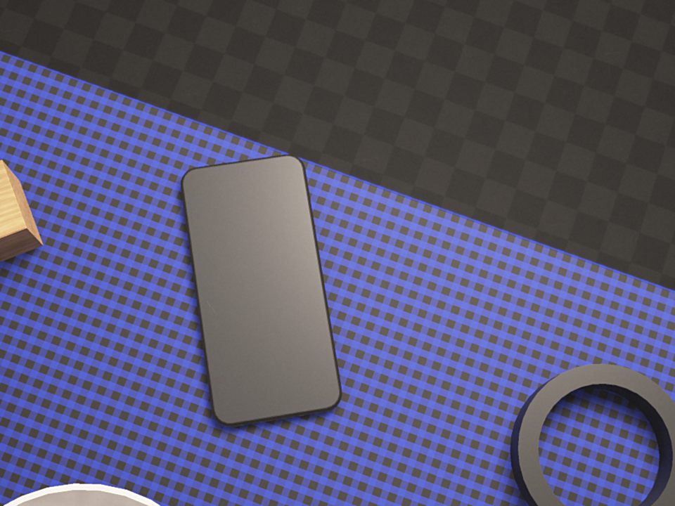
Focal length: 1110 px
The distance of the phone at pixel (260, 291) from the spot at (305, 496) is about 12.1 cm.
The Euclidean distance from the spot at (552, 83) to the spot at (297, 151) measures 40.2 cm.
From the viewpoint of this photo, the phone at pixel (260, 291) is 64.8 cm away.
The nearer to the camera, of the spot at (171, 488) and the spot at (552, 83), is the spot at (171, 488).
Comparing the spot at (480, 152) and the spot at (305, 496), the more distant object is the spot at (480, 152).
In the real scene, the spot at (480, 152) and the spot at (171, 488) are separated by 110.2 cm, point to point.
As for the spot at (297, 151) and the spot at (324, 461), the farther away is the spot at (297, 151).
